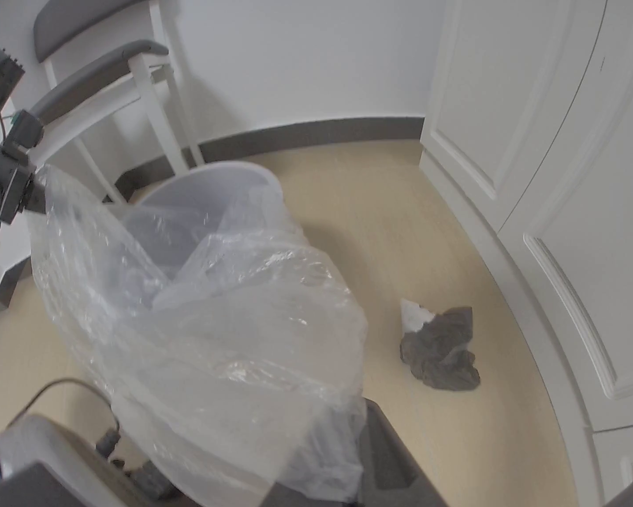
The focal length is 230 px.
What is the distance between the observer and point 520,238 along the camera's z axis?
0.307 metres

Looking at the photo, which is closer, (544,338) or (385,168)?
(544,338)

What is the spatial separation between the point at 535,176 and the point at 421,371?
1.155 ft

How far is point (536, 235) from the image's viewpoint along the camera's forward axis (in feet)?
0.893

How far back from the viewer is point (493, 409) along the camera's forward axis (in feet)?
0.821

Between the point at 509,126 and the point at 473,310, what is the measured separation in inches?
13.86

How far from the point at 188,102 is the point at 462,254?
914 mm

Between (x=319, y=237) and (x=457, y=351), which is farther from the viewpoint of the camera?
(x=319, y=237)

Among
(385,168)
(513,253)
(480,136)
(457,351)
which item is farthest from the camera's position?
(385,168)

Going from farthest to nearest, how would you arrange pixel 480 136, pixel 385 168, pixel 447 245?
pixel 385 168, pixel 447 245, pixel 480 136

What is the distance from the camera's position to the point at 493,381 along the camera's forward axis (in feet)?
0.917

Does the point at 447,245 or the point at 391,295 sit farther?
the point at 447,245

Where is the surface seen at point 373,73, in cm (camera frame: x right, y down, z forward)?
(16.6, -59.5, 63.5)

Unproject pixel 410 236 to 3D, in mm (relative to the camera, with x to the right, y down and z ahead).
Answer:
(218, -44, 504)

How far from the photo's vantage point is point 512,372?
0.280m

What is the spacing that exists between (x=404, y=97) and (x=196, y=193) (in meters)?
0.768

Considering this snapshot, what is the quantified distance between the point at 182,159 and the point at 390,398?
1.837 feet

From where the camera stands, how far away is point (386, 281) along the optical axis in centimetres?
43.2

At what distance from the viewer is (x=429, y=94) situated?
683 millimetres

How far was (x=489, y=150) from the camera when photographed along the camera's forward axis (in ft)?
1.166

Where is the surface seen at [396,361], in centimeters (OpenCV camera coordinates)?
(13.1, 17.6, 33.2)

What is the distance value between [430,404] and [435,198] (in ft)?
1.722

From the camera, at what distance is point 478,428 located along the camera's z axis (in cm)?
23.7
